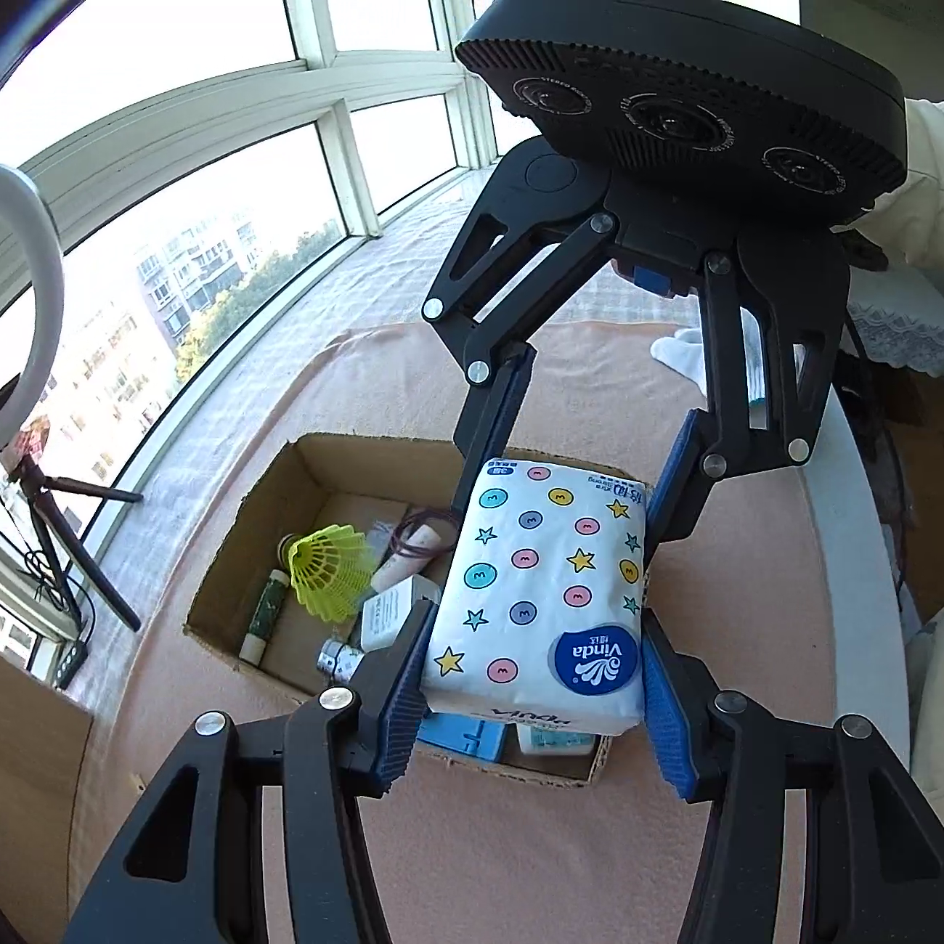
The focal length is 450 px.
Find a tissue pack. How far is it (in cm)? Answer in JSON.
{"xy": [539, 589], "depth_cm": 11.2}
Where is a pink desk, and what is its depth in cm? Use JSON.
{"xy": [531, 856], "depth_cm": 17.5}
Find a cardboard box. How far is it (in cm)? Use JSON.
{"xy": [263, 523], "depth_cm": 28.0}
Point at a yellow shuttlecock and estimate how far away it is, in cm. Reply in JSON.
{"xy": [329, 571], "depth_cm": 25.6}
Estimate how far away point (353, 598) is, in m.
0.264
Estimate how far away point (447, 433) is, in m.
0.368
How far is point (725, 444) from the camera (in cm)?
12.6
